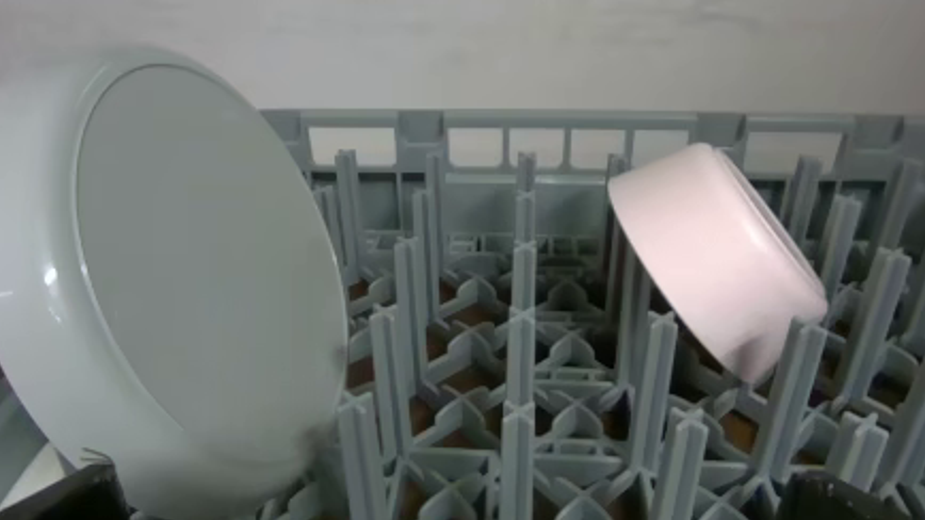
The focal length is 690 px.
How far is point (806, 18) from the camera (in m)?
0.538
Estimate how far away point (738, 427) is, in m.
0.331
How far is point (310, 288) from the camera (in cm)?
30.8
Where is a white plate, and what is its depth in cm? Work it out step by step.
Pixel: (154, 265)
Opposite edges: (82, 57), (234, 512)
Size in pixels = √((234 - 82)² + (512 - 57)²) = 480 px
Real size ≈ 15.5 cm
Distance = focal length · real size / size in pixels = 690 · 15.5 / 480 = 22.3 cm
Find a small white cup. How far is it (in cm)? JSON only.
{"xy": [723, 261], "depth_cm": 29.1}
